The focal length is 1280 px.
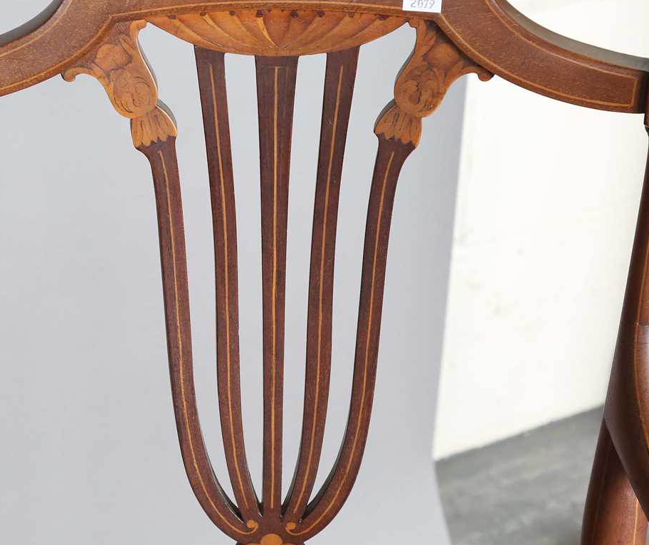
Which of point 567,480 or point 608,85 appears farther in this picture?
point 567,480

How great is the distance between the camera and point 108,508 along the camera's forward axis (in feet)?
4.65

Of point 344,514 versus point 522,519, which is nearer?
point 344,514

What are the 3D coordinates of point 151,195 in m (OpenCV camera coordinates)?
(-0.17, -0.08, 1.29)

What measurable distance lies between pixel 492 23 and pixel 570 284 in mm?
1278

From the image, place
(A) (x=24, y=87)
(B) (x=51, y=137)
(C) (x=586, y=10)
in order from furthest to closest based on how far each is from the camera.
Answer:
(C) (x=586, y=10) → (B) (x=51, y=137) → (A) (x=24, y=87)

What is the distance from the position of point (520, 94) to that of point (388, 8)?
3.44 ft

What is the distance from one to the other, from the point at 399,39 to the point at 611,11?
0.54 m

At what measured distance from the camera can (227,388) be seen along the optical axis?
833 millimetres

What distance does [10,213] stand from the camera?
1.25 meters

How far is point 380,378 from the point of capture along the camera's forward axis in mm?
1538

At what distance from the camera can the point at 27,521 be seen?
138cm

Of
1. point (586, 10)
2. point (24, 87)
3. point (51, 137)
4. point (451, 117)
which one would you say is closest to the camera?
point (24, 87)

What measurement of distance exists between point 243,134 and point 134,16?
0.59 meters

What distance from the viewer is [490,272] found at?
6.23 feet

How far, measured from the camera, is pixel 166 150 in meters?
0.78

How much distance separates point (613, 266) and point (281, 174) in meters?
1.32

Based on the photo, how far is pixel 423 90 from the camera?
0.78 metres

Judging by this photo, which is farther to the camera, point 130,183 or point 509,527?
point 509,527

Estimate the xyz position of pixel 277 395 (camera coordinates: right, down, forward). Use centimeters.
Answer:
(-3, 8, 85)

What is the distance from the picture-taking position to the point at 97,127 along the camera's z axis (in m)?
1.25

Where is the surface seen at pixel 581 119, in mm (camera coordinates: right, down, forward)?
(366, -217, 1855)

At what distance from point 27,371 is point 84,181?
211 mm
